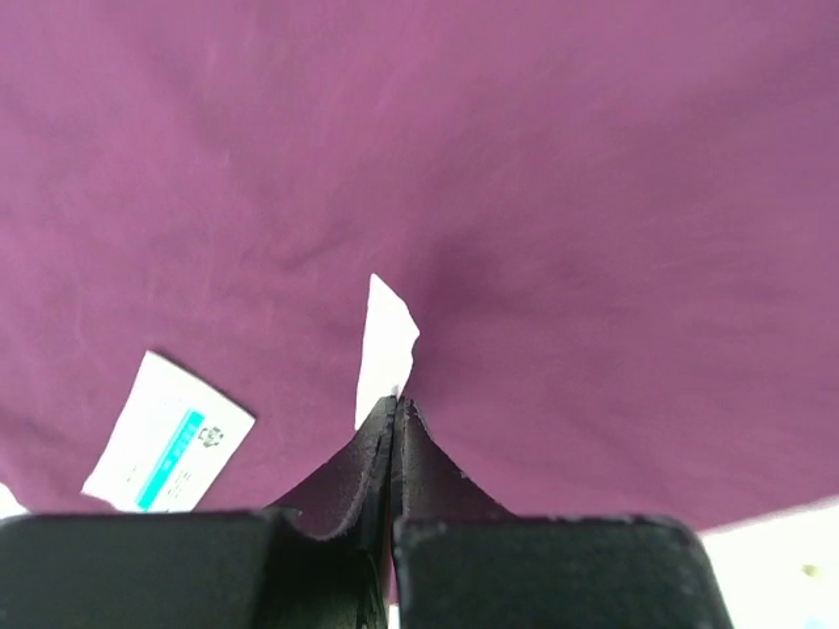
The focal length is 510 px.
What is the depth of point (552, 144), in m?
0.145
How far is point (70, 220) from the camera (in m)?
0.181
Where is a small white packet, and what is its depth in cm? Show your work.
Location: (178, 429)
Edges: (117, 422), (219, 470)
Size in pixels = √((219 - 117)² + (470 - 422)²) = 113 px
True size ≈ 4.8 cm
Distance from the camera = focal length × true size / size in pixels = 510 × 4.8 / 113 = 21.7 cm
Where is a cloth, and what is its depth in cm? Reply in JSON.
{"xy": [590, 189], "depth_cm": 14.8}
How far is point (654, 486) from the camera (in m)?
0.190
